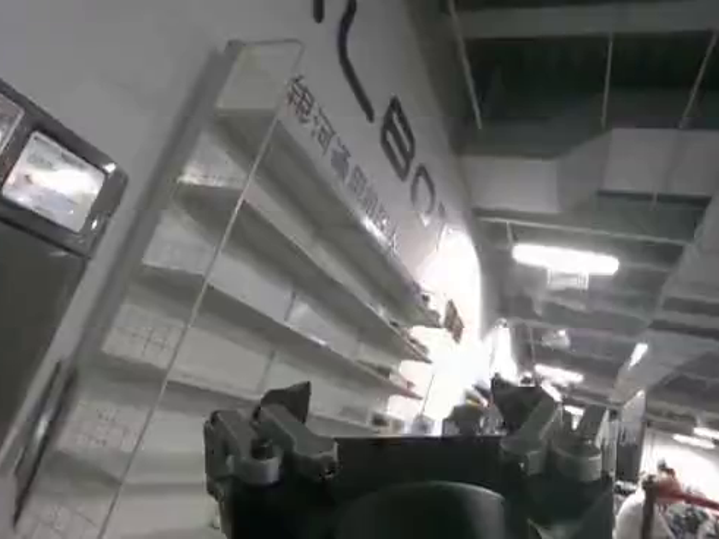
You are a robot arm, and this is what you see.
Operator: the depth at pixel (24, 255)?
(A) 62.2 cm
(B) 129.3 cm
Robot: (A)
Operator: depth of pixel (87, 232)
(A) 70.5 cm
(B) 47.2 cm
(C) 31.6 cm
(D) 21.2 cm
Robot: (A)
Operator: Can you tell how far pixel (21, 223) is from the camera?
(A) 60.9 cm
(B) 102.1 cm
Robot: (A)
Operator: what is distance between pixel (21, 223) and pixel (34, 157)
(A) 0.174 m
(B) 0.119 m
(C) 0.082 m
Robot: (C)
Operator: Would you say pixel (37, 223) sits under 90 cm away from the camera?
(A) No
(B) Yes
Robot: (B)
